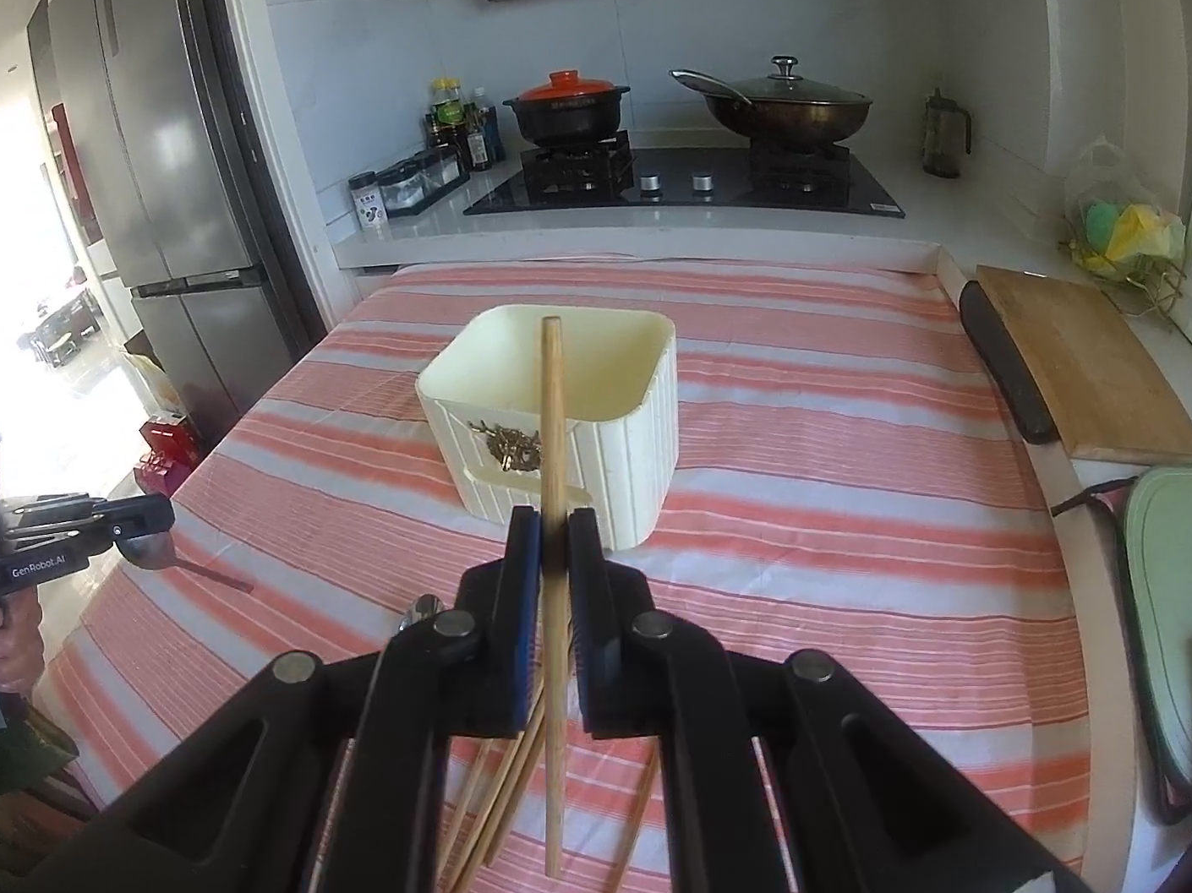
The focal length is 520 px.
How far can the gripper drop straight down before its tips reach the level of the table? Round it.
About 0.21 metres.
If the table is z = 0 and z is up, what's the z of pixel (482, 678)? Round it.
About 0.24 metres.
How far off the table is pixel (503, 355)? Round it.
About 0.09 metres.
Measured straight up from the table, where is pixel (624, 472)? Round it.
About 0.08 metres.
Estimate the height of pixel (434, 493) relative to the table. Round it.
About 0.00 metres.
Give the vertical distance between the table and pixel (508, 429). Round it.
About 0.11 metres.
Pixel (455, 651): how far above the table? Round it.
About 0.24 metres.
